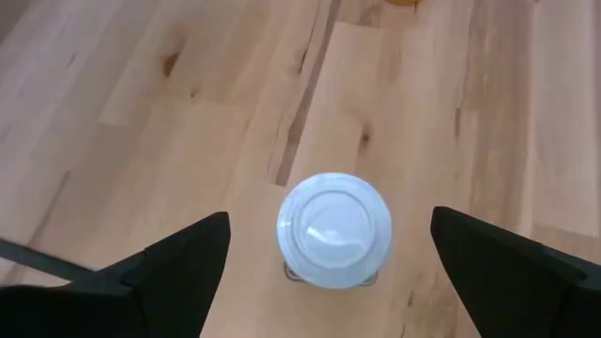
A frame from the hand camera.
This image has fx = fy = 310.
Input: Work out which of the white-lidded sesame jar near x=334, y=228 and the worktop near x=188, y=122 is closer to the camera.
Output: The nearer one is the white-lidded sesame jar.
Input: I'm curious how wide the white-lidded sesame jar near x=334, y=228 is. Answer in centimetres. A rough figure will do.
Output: Somewhere near 4 centimetres.
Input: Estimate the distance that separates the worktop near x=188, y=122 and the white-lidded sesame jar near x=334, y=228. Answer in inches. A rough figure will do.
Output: Straight line: 7 inches.
